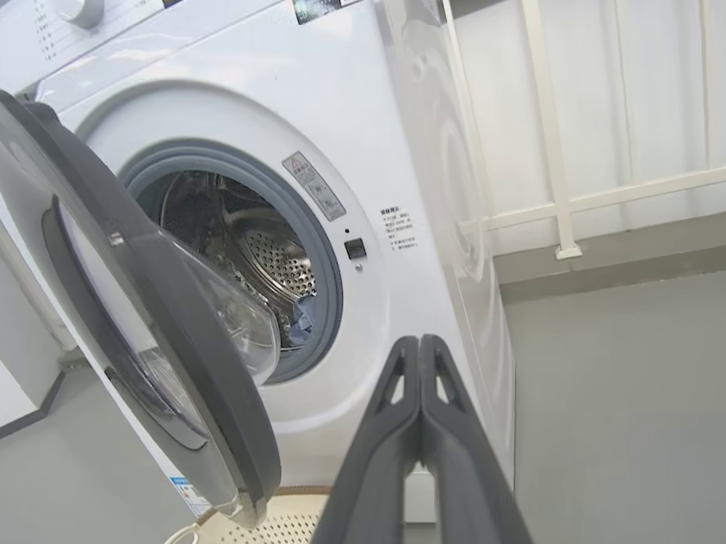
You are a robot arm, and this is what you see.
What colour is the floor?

Grey

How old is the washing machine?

Can't tell from the photo

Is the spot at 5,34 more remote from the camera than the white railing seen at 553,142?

no

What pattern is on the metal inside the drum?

Rows of small holes

